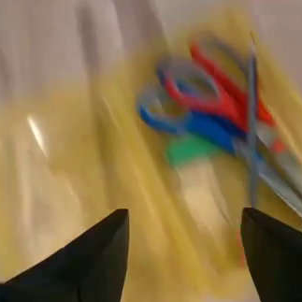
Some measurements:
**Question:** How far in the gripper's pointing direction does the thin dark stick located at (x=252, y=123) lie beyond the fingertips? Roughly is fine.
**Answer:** 16cm forward.

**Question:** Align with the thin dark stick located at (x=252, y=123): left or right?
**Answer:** Confirmed: right.

